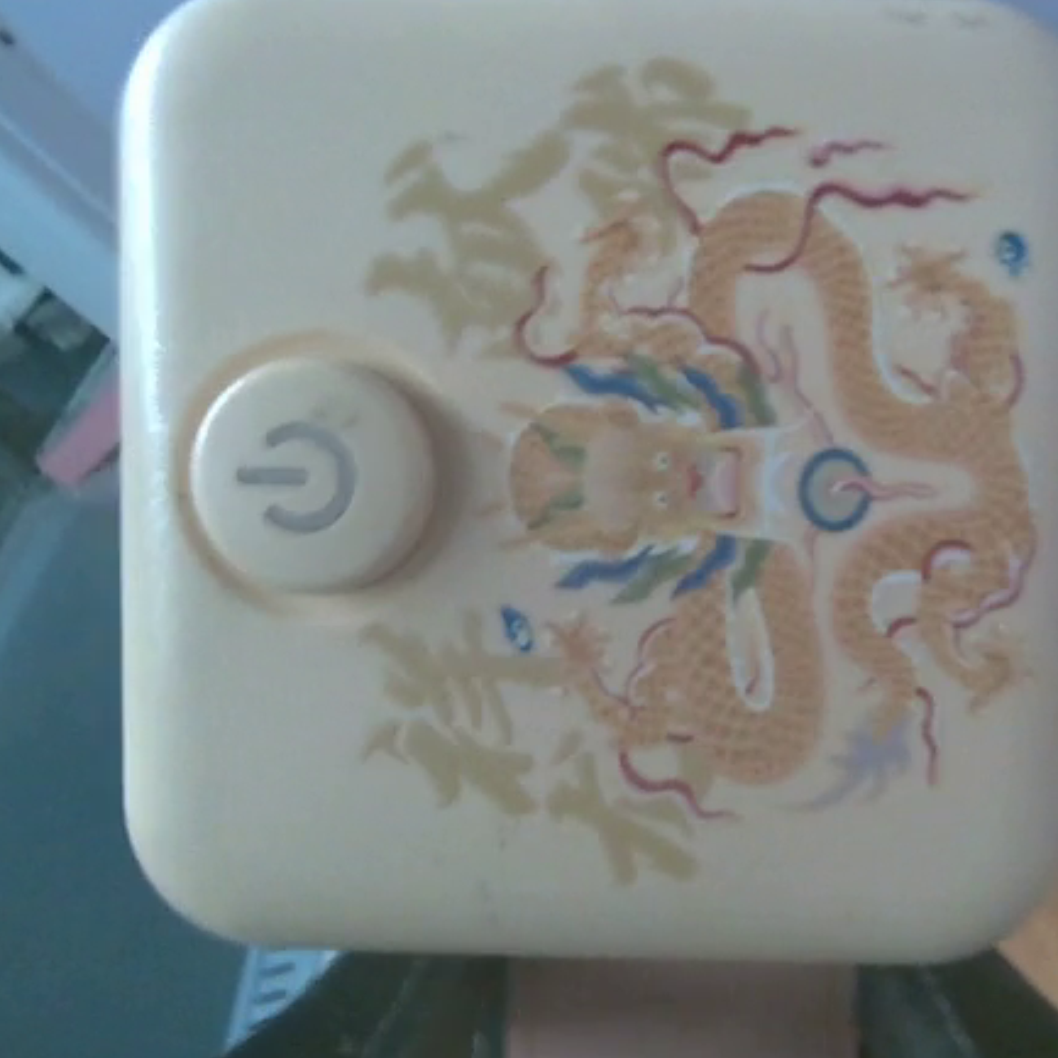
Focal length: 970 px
Would you mind estimating how wide the power-symbol button seen at (311, 470) is? Use centimetres. Leave out the unit.
1.4
